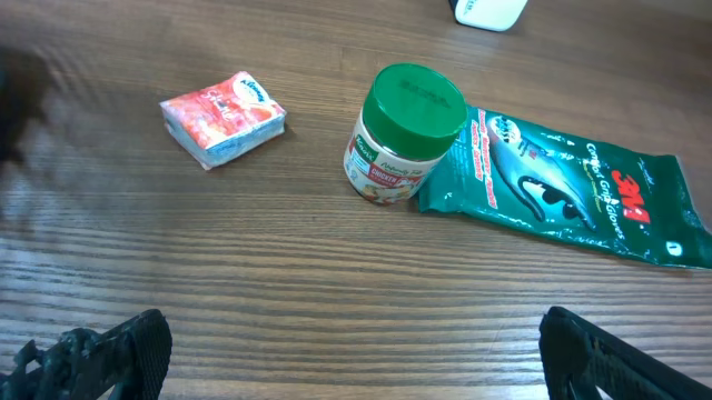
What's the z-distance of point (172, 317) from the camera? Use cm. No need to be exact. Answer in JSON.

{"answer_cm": 21}

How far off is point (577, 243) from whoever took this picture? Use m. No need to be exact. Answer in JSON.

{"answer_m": 0.31}

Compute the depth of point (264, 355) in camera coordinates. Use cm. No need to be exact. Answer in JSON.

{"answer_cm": 21}

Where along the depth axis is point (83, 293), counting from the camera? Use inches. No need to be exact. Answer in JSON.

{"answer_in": 8}

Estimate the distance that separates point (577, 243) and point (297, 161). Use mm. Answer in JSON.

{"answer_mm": 246}

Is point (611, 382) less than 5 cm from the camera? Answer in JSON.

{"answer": false}

